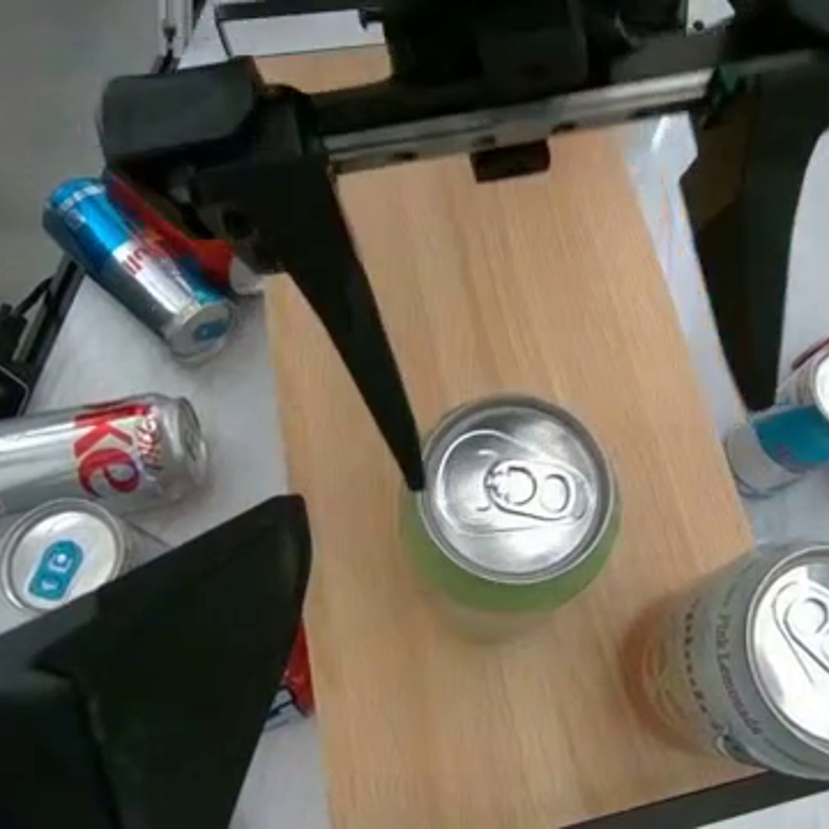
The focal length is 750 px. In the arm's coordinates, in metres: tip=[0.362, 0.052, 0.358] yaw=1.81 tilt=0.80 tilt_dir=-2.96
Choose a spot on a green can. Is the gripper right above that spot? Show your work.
Green can: pixel (512, 507)
Spot straight below the gripper: (504, 683)
Gap right in the image ≈ -0.005 m
Gap up in the image ≈ 0.032 m
Image right, in the arm's axes = (cos(yaw), sin(yaw)) = (cos(1.81), sin(1.81)) = (-0.237, 0.972)
Image up, in the arm's axes = (-sin(yaw), cos(yaw)) = (-0.972, -0.237)
Move = gap right * image right + gap up * image up = -0.005 * (-0.237, 0.972) + 0.032 * (-0.972, -0.237) = (-0.030, -0.012) m
New position = tip + move = (0.362, 0.052) + (-0.030, -0.012) = (0.332, 0.040) m
Length of the move = sqrt((-0.030)^2 + (-0.012)^2) = 0.032 m
Lined up (within 0.02 m)? 0.032 >= 0.02, so no
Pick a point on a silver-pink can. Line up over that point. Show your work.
Silver-pink can: pixel (816, 657)
Spot straight below the gripper: (504, 683)
Gap right in the image ≈ 0.076 m
Gap up in the image ≈ -0.005 m (as if seen from straight overhead; perspective puts the point's pixel above the landing spot)
Image right, in the arm's axes = (cos(yaw), sin(yaw)) = (cos(1.81), sin(1.81)) = (-0.237, 0.972)
Image up, in the arm's axes = (-sin(yaw), cos(yaw)) = (-0.972, -0.237)
Move = gap right * image right + gap up * image up = 0.076 * (-0.237, 0.972) + (-0.005) * (-0.972, -0.237) = (-0.013, 0.075) m
New position = tip + move = (0.362, 0.052) + (-0.013, 0.075) = (0.349, 0.127) m
Length of the move = sqrt((-0.013)^2 + 0.075^2) = 0.076 m
Lined up to begin with (within 0.02 m)? 0.076 >= 0.02, so no
